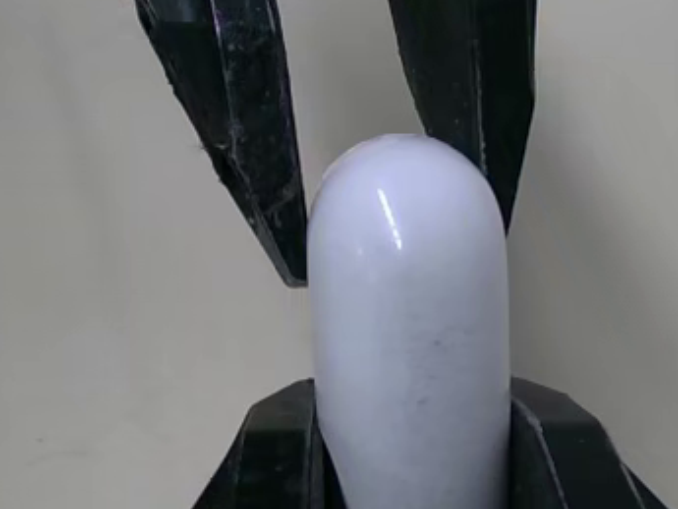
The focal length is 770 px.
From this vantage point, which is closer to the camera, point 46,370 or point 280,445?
point 280,445

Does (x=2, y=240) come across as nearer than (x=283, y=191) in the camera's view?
No

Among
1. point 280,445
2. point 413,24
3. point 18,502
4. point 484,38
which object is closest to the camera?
point 280,445

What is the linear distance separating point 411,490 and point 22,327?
19.5cm

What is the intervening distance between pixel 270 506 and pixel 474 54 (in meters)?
0.058

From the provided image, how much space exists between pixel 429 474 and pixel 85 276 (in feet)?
0.637

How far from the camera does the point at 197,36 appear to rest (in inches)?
3.37

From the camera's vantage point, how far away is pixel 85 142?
0.268 meters

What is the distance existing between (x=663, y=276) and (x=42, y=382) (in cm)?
19.1

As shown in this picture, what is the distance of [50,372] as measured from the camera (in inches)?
8.97

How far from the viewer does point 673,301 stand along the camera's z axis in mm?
231

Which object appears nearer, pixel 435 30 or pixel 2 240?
pixel 435 30

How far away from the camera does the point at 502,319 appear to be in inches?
2.98

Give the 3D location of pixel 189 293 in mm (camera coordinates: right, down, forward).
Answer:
(-46, 13, 238)

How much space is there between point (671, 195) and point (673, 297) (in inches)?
1.46

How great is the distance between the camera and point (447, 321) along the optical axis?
0.070 m

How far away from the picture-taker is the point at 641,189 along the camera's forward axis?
0.821 ft

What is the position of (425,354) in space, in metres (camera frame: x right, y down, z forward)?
(0.008, 0.009, 0.070)

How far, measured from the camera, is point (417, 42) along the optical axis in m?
0.118

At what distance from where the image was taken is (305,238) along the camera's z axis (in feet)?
0.290

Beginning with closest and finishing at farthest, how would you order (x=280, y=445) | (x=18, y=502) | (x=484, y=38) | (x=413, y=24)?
(x=280, y=445), (x=484, y=38), (x=413, y=24), (x=18, y=502)

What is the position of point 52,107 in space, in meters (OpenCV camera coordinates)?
(-0.101, -0.052, 0.276)
